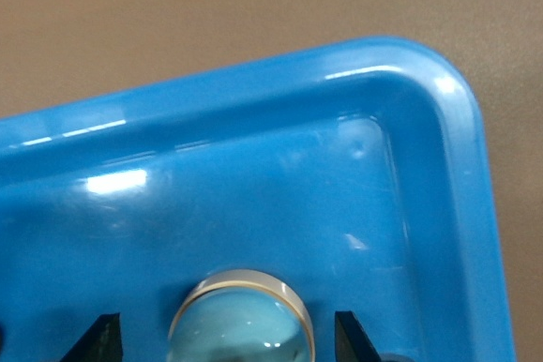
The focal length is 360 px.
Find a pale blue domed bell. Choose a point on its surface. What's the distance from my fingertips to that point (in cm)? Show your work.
Where the fingertips would meet: pixel (227, 319), depth ~ 16.4 cm
Pale blue domed bell: pixel (240, 345), depth ~ 13.4 cm
Ahead = object depth - fingertip depth = 13.4 - 16.4 = -3.0 cm
Right of the fingertips ~ 0.7 cm
Down from the fingertips ~ -0.1 cm
Distance = sqrt(ahead**2 + right**2 + down**2) = sqrt((-3.0)**2 + 0.7**2 + (-0.1)**2) = 3.1 cm
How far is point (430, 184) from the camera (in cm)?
13.7
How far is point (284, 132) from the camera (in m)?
0.158
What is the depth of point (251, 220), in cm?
16.4
